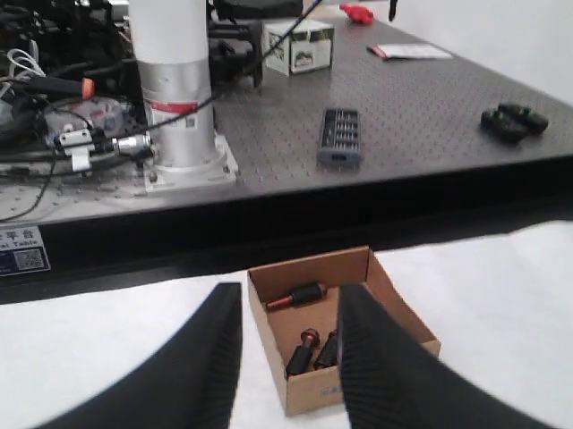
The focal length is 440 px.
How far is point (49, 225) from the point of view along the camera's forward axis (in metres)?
0.559

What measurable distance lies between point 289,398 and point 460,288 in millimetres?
275

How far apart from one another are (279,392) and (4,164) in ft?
1.716

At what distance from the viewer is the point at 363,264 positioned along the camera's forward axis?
1.751 ft

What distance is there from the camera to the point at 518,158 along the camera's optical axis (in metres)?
0.760

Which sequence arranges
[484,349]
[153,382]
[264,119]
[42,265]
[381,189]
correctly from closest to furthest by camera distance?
[153,382], [484,349], [42,265], [381,189], [264,119]

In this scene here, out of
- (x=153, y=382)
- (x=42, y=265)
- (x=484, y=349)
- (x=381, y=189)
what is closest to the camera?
(x=153, y=382)

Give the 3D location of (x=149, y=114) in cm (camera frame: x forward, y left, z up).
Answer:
(62.5, 19.5, 11.4)

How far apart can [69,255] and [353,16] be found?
1.539 metres

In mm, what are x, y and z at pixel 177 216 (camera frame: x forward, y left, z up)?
(605, 150, -29)

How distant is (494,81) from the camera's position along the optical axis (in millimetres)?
1126

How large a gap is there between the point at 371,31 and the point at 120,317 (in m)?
1.438

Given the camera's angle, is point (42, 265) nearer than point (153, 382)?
No

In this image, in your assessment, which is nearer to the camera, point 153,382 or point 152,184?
point 153,382

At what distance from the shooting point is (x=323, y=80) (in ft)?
3.620

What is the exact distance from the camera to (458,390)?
0.230ft

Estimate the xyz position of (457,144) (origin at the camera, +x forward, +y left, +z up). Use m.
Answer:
(0.804, -0.307, 0.093)

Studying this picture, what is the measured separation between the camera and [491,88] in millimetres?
1078

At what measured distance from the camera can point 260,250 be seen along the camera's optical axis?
634 millimetres

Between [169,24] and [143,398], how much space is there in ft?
1.803

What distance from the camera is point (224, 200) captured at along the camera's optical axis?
0.617 metres

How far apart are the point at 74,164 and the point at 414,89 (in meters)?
0.778

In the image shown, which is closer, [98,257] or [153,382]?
[153,382]
